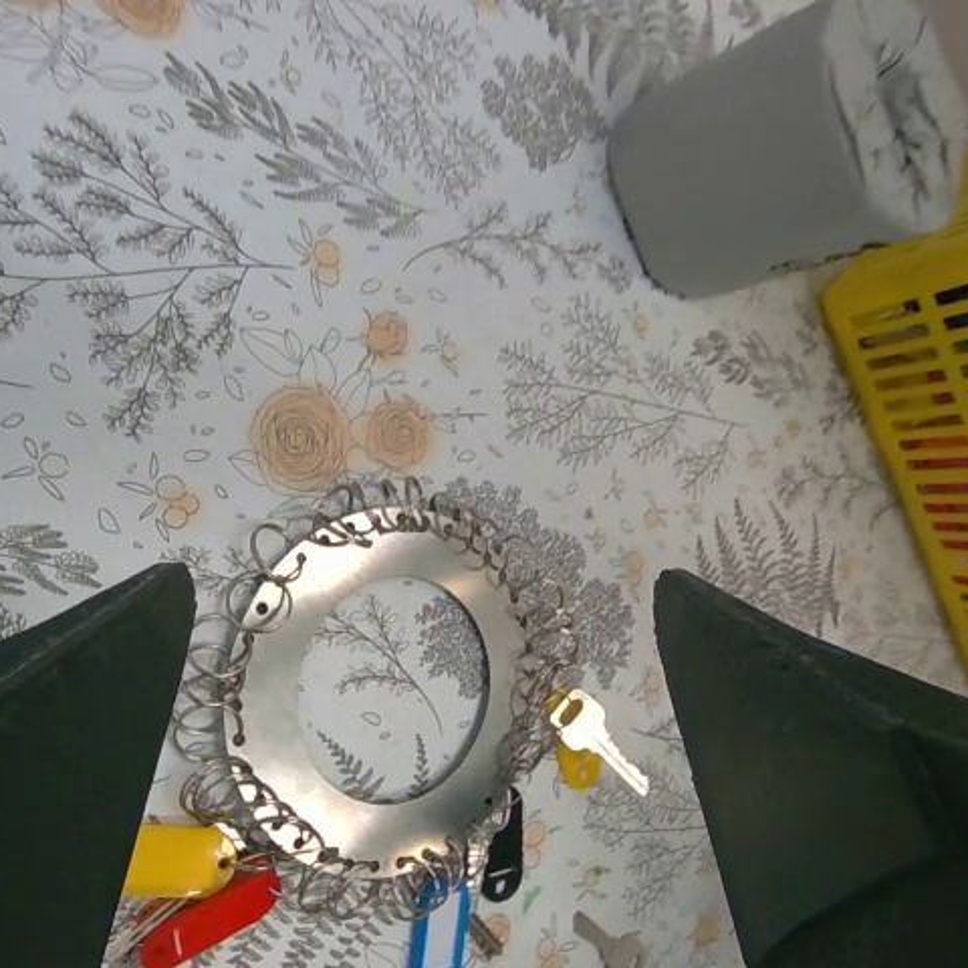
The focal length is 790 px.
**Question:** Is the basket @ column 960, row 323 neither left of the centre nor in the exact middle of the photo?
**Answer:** Yes

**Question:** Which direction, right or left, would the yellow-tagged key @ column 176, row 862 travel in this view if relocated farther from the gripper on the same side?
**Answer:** Left

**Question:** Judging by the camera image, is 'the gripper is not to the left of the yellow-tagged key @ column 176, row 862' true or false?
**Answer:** True

